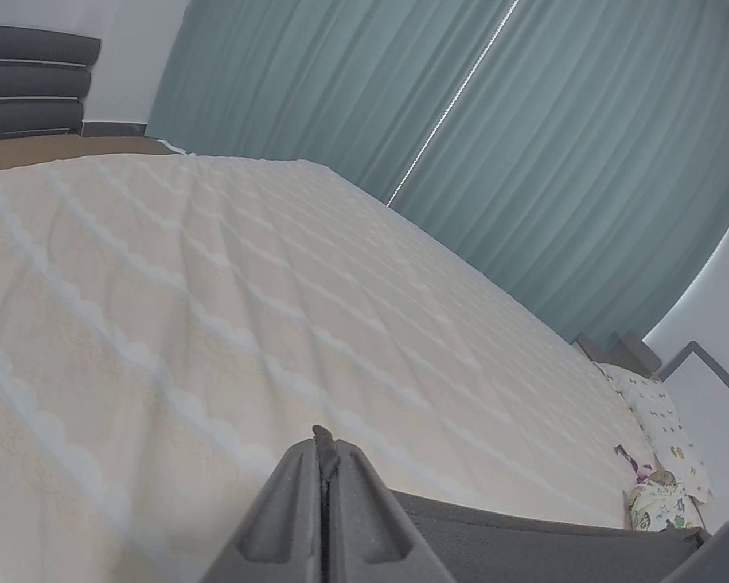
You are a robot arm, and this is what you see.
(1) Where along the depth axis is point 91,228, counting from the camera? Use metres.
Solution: Roughly 0.219 metres.
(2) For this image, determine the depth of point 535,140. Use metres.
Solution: About 1.242 metres.
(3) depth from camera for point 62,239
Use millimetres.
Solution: Approximately 186 millimetres.
